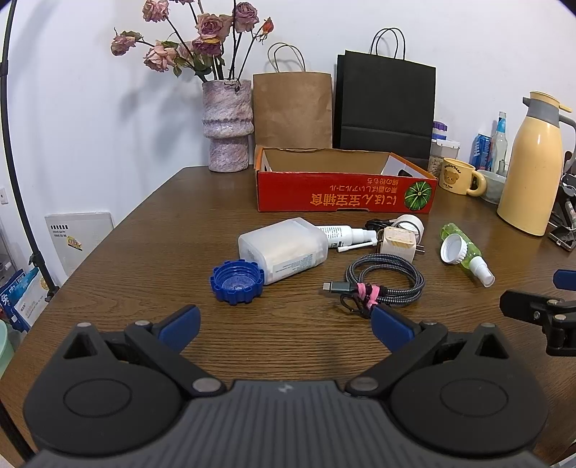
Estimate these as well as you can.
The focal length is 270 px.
Prompt: In terms of the image's left and right, which way does the blue ribbed cap @ [237, 282] go to reach the black paper bag @ [385, 96]?
Response: right

Prompt: Does the blue ribbed cap @ [237, 282] have a width larger than 0.13 meters? True or false?
Response: false

Prompt: With the frosted plastic container @ [287, 247] as the destination, does the brown paper bag @ [292, 103] travel closer to the camera or farther from the camera?
Response: closer

Prompt: Considering only width, is the frosted plastic container @ [287, 247] too wide to pass between fingers opened to 0.16 meters? True or false?
Response: false

